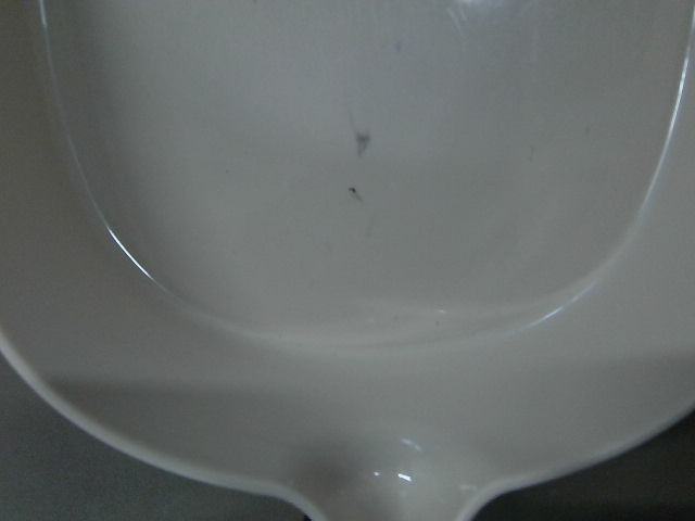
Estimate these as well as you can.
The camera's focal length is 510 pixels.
[request] How much extra depth does point (469, 239) have over point (72, 389)?
[reply] 4.3 cm
[request] Give me the range from the camera to point (543, 420).
[reply] 13.0 cm
[request] How far is point (492, 131) from where the picture was taken?
[reply] 15.7 cm
[request] Tell me if point (691, 83) is nearer to the camera than 30 cm.
[reply] yes
[request] what is distance of point (384, 142) to the camera
[reply] 15.6 cm
[request] How far off is point (276, 274) from whoever took this picture?
[reply] 16.1 cm
